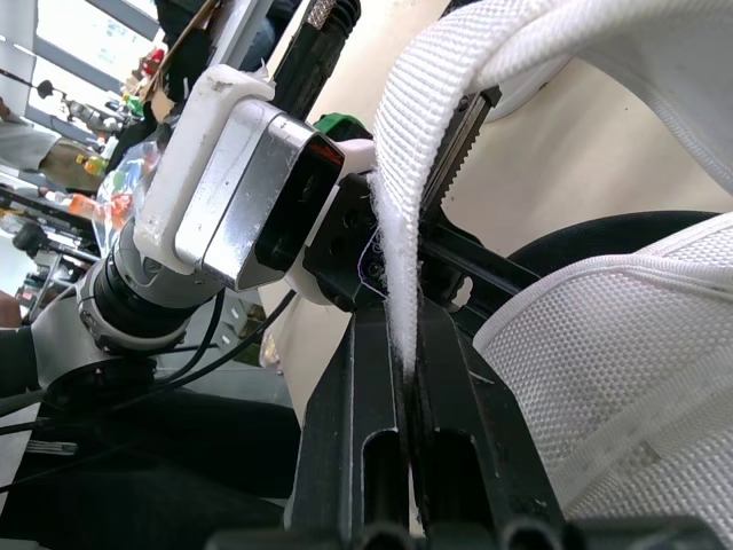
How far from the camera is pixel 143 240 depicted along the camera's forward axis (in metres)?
0.100

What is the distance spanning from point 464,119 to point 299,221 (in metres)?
0.053

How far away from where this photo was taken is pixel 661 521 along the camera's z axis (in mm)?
52

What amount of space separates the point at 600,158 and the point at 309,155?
137mm

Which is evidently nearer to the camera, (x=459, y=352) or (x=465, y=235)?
(x=459, y=352)

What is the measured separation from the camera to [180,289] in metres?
0.223

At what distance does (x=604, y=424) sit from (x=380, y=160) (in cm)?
7.0

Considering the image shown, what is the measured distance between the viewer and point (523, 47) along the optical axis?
0.206 feet

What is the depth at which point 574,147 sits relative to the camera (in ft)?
0.627

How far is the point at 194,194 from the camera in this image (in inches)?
3.86

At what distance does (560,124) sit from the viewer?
201mm

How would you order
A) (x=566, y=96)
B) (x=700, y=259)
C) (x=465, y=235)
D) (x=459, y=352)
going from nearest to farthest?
1. (x=459, y=352)
2. (x=700, y=259)
3. (x=465, y=235)
4. (x=566, y=96)

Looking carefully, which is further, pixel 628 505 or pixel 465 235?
pixel 465 235

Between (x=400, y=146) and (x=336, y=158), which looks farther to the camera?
(x=336, y=158)

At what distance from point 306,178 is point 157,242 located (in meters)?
0.036

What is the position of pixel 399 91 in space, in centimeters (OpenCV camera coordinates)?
(0.6, -3.3, 7.9)

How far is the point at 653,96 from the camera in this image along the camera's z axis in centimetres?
9.6

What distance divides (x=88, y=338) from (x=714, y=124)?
289 millimetres

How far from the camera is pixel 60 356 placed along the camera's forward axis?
255 millimetres

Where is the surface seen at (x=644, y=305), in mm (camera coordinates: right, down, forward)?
(62, 6, 101)

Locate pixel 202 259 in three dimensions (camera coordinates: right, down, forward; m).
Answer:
(-0.037, -0.004, 0.100)

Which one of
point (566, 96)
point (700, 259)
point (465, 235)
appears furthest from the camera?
point (566, 96)

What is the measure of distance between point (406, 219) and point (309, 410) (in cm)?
3.4
